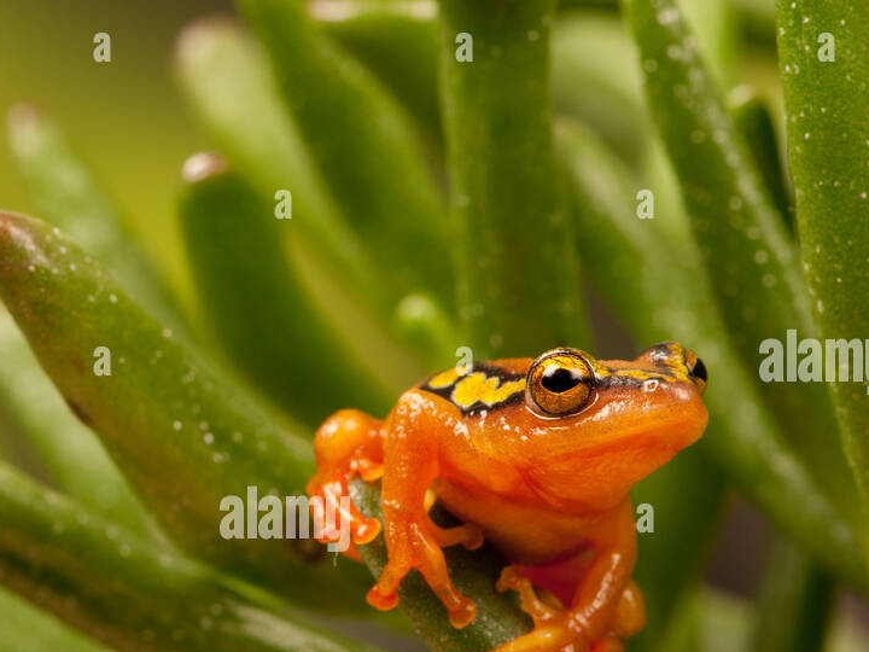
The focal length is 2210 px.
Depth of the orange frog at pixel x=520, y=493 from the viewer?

about 103 mm

